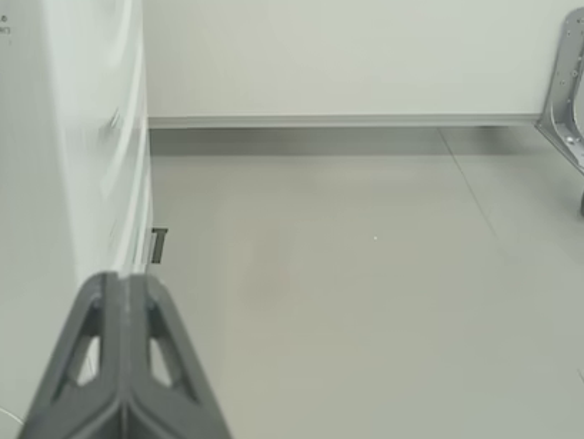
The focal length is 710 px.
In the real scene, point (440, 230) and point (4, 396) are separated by 681 mm, point to point.
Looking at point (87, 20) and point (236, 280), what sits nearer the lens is point (87, 20).
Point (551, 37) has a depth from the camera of 1110 mm.
